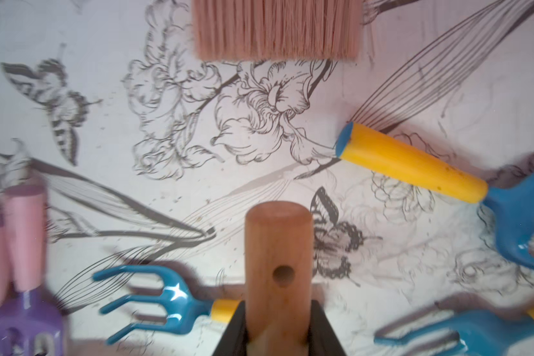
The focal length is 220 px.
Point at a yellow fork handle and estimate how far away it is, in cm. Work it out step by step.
Position in the image: (374, 151)
Edges: (339, 137), (487, 192)
Apparent span = √((487 - 339)² + (192 - 137)²) = 158 px
Actual span ≈ 10.4 cm
Depth = focal length × actual span / apparent span = 220 × 10.4 / 158 = 14.5 cm
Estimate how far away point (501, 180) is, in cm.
15.9
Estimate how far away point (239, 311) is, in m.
0.076
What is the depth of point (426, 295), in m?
0.188
